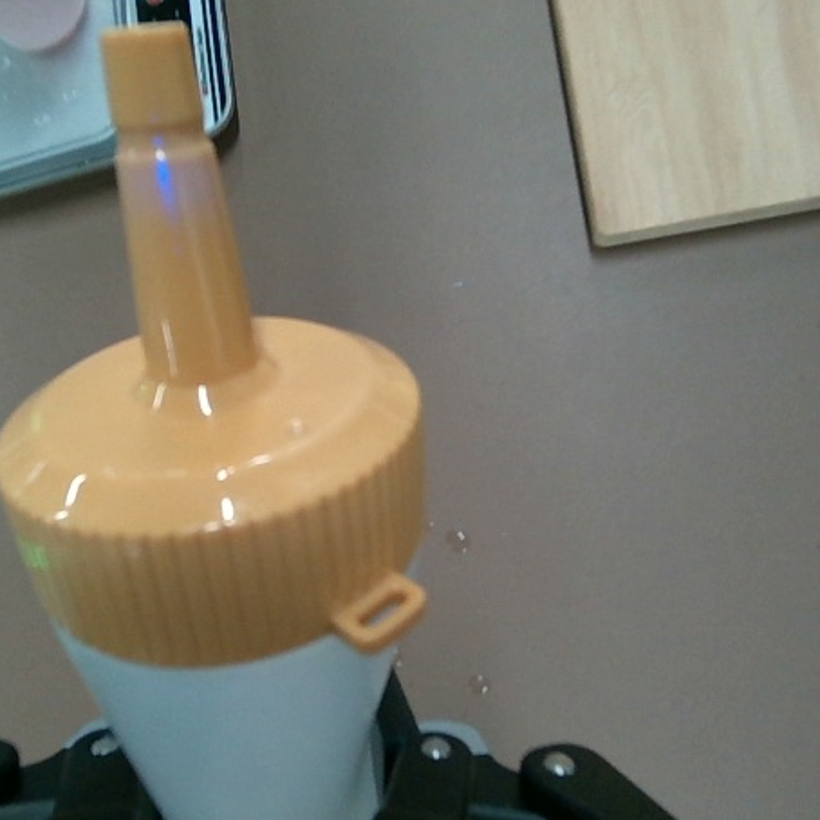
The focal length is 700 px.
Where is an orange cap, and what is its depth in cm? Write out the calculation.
Position in the image: (214, 483)
Edge pixels: (208, 141), (208, 663)
Size in pixels = 663 - 141 = 522 px
True size ≈ 5.6 cm
Distance from the camera = focal length * true size / size in pixels = 700 * 5.6 / 522 = 7.5 cm
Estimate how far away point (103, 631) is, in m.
0.075
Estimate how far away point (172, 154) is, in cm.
7.1
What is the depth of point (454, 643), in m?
0.343
